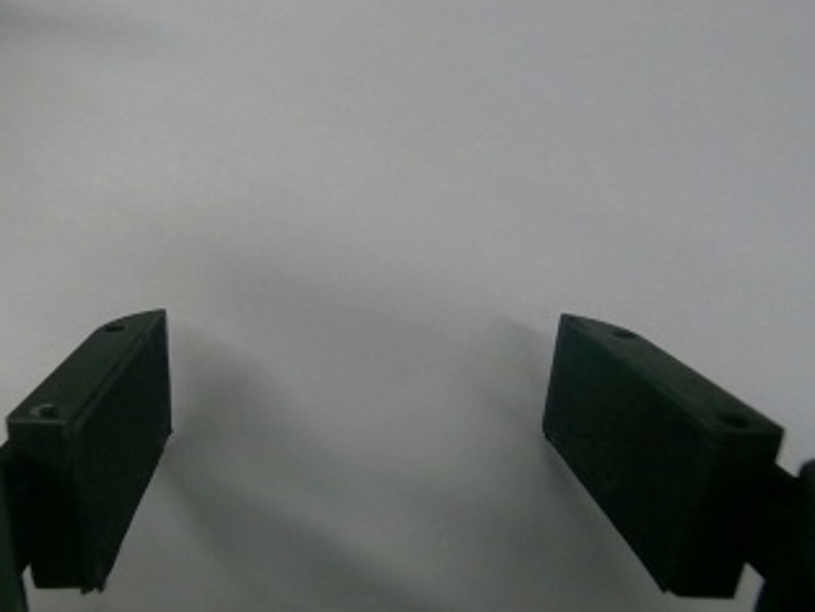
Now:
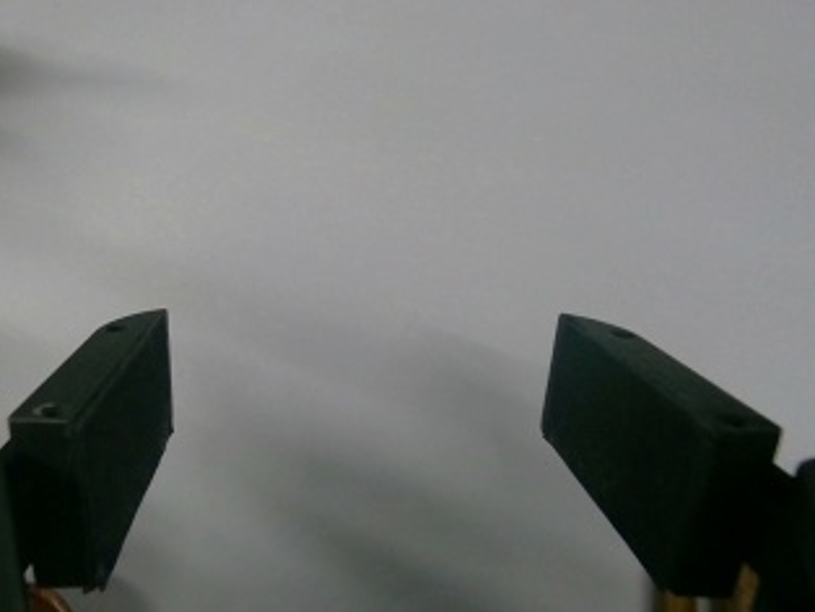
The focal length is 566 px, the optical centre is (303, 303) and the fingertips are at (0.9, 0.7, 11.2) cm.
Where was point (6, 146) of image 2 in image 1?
out of view
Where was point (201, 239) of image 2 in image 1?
[193, 237]
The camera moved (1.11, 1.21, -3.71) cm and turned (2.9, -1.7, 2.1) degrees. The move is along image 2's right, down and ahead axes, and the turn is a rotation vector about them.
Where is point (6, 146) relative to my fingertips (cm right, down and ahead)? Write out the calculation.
Match in image 1: out of view, so can't triangulate
Depth ~ 19.1 cm
Right of the camera = (x - centre x) * depth / focal length = (6 - 303) * 19.1 / 566 = -10.0 cm
Down from the camera = (y - centre y) * depth / focal length = (146 - 303) * 19.1 / 566 = -5.3 cm
Offset = (right, down, depth) - fingertips = (-10.0, -5.3, 19.1) - (0.9, 0.7, 11.2) = (-10.9, -6.0, 7.9) cm
Would closing now pinch that exact spot? no
